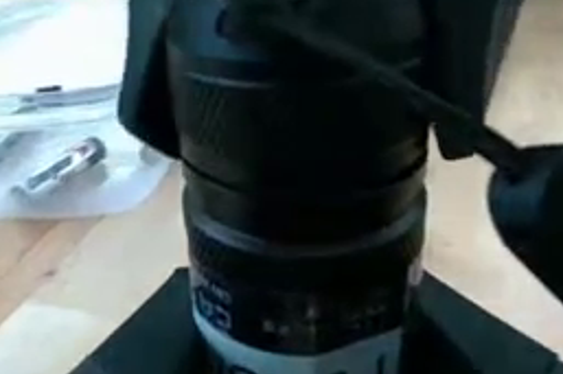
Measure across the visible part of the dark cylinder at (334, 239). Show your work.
Actual size ≈ 2.6 cm
Edge pixels: (188, 243), (420, 238)
Apparent size = √((420 − 188)² + (243 − 238)²) = 232 px
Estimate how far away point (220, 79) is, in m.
0.068
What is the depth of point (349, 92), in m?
0.067
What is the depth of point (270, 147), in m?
0.069
